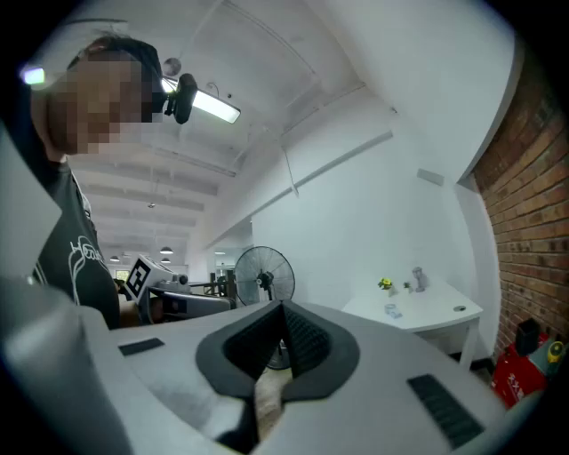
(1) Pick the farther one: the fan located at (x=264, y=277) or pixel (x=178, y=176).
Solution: pixel (x=178, y=176)
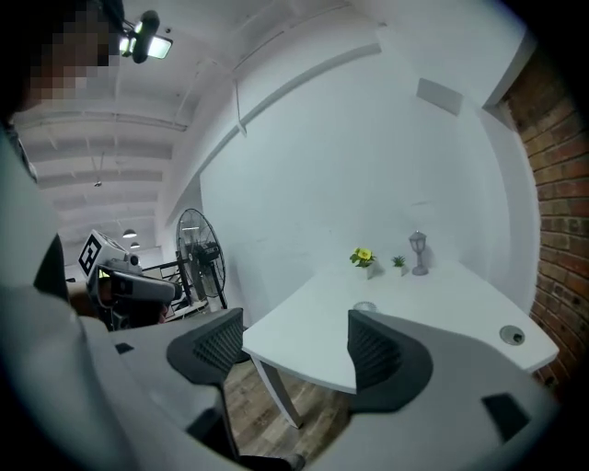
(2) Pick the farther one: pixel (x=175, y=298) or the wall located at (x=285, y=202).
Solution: the wall located at (x=285, y=202)
